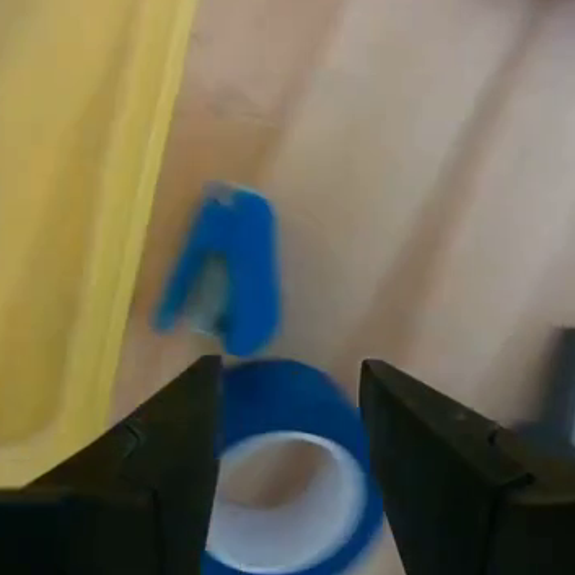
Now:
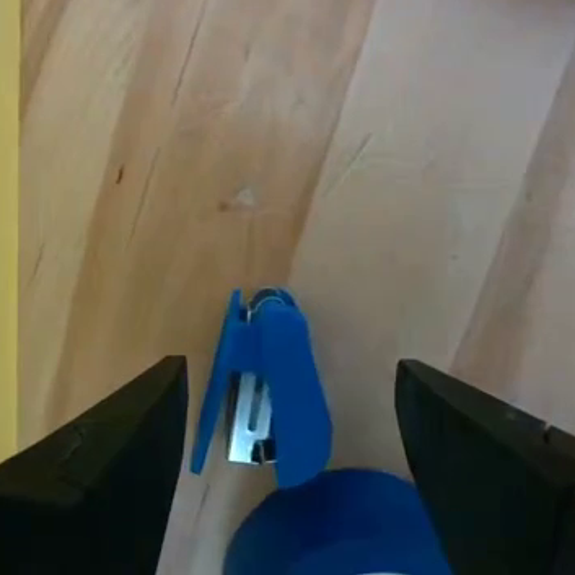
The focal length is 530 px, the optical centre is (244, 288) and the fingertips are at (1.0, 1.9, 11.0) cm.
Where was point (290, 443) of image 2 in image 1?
[242, 321]
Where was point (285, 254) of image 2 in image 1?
[260, 161]
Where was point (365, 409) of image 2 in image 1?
[308, 309]
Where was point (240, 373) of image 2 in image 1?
[211, 254]
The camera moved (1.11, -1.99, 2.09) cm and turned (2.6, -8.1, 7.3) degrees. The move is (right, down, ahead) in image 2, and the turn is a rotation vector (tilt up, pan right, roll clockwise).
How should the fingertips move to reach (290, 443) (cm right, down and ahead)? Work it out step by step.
Same point in image 1: (242, 321)
Lens distortion: small
With the camera's turn undone = (242, 321) rotated by (-2.6, 8.1, -7.3) degrees = (323, 341)
Disparity in y = 341 - 443 = -102 px
Pixels from centre = 341 - 288 = 53 px
Depth = (focal length × move down - pixels from centre × move ahead) / disparity = (530 × (-1.99) - 53 × 2.09) / (-102) = (-1054.7 - 110.77) / (-102) = -1165.47 / (-102) = 11.4 cm
Right of the camera = (x - centre x) × depth / focal length = (290 - 244) × 11.4 / 530 = 1.0 cm
Down from the camera = (y - centre y) × depth / focal length = (443 - 288) × 11.4 / 530 = 3.3 cm
Offset = (right, down, depth) - fingertips = (1.0, 3.3, 11.4) - (1.0, 1.9, 11.0) = (0.0, 1.4, 0.4) cm
Is that point where the fingertips would close? maybe
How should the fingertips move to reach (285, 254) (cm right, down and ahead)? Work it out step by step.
Same point in image 1: (260, 161)
Lens distortion: small
With the camera's turn undone = (260, 161) rotated by (-2.6, 8.1, -7.3) degrees = (320, 179)
Disparity in y = 179 - 254 = -75 px
Pixels from centre = 179 - 288 = -109 px
Depth = (focal length × move down - pixels from centre × move ahead) / disparity = (530 × (-1.99) - (-109) × 2.09) / (-75) = (-1054.7 - (-227.81)) / (-75) = -826.89 / (-75) = 11.0 cm
Right of the camera = (x - centre x) × depth / focal length = (285 - 244) × 11.0 / 530 = 0.9 cm
Down from the camera = (y - centre y) × depth / focal length = (254 - 288) × 11.0 / 530 = -0.7 cm
Offset = (right, down, depth) - fingertips = (0.9, -0.7, 11.0) - (1.0, 1.9, 11.0) = (-0.1, -2.6, 0.0) cm
Is that point where the fingertips would close? no
